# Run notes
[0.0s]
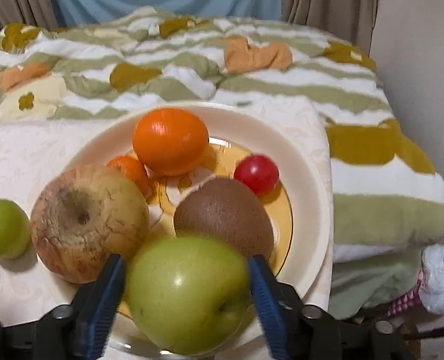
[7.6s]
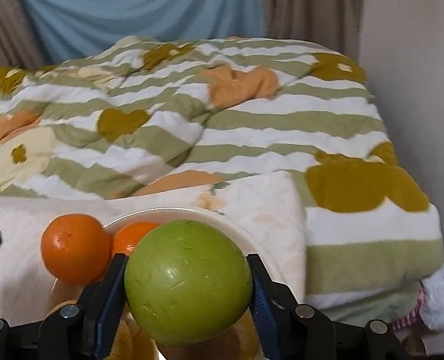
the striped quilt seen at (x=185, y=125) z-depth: 61.3 cm
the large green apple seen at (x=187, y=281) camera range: 8.1 cm
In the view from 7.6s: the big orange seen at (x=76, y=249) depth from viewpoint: 16.6 cm
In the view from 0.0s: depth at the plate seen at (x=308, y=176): 17.6 cm
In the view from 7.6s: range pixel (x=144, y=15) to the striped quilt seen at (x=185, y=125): 98.2 cm
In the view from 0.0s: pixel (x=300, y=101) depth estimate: 26.6 cm
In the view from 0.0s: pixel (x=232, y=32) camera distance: 83.4 cm
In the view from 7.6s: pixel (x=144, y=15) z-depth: 116.0 cm
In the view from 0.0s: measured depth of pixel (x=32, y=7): 96.6 cm
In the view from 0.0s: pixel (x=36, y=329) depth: 5.3 cm
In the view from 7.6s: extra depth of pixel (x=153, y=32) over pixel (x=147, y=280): 115.4 cm
